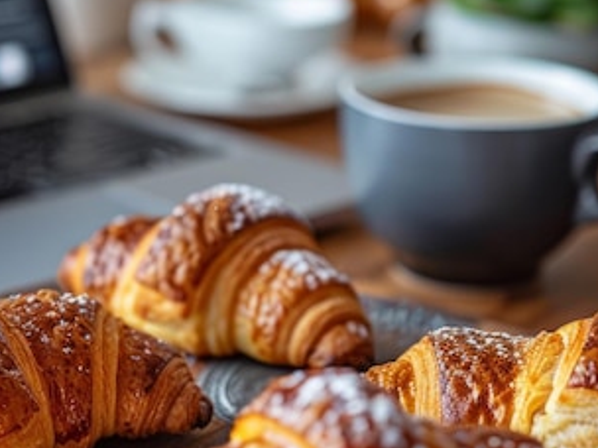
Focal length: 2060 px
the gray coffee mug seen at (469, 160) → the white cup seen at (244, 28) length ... 0.248 m
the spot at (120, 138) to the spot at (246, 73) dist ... 0.116 m
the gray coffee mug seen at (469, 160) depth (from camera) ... 0.814 m
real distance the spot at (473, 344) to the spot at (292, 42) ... 0.367 m
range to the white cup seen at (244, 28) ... 1.030 m
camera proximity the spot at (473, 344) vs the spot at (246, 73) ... The spot at (473, 344)
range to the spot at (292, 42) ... 1.033 m
